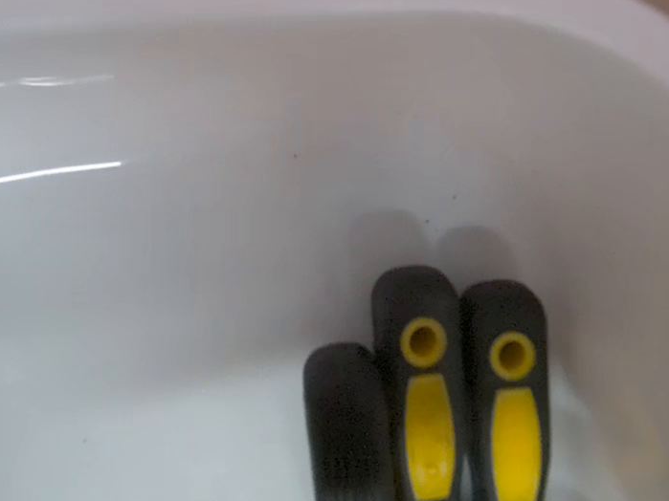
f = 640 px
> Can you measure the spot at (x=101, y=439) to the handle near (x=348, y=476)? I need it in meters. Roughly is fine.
0.05 meters
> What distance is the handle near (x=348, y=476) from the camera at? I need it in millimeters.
114 millimeters
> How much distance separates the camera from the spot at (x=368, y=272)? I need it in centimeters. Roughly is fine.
13 centimeters
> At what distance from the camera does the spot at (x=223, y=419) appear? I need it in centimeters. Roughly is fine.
13 centimeters
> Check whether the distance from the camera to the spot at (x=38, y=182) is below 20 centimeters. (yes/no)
Yes
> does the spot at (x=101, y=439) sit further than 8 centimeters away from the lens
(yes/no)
Yes
